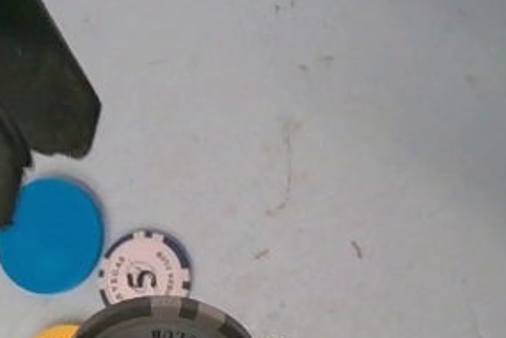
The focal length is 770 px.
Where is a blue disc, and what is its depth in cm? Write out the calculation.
Position in the image: (50, 241)
Edges: (26, 289), (80, 187)
Size in pixels = sqrt((80 - 26)^2 + (289 - 187)^2) = 115 px
Physical size ≈ 5.0 cm
Depth = focal length * physical size / size in pixels = 770 * 5.0 / 115 = 33.5 cm
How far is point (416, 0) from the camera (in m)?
0.294
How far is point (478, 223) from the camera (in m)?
0.284
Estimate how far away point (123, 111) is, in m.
0.329
